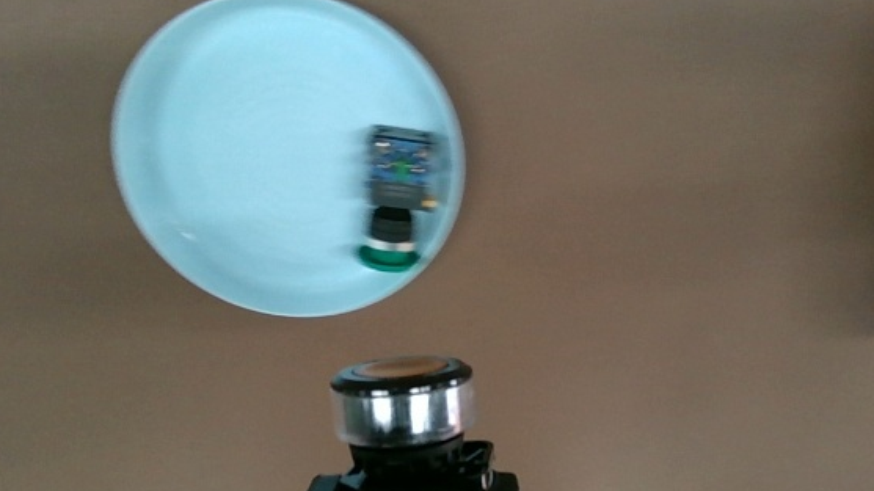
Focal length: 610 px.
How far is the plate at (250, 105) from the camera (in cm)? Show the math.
Physical span ≈ 18.5 cm
Edge pixels: (113, 152), (462, 152)
Span in the image = 462 - 113 = 349 px
Depth = focal length * physical span / span in the image = 610 * 18.5 / 349 = 32.3 cm
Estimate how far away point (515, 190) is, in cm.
37.1
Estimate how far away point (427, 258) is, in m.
0.36
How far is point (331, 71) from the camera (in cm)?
32.7
